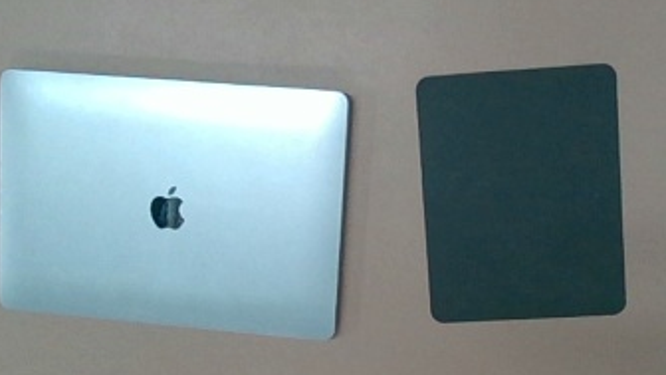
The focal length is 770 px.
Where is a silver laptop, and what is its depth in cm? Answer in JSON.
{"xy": [165, 201], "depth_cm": 66.2}
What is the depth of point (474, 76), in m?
0.637
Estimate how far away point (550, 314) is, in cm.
65.2
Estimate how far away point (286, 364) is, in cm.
67.4
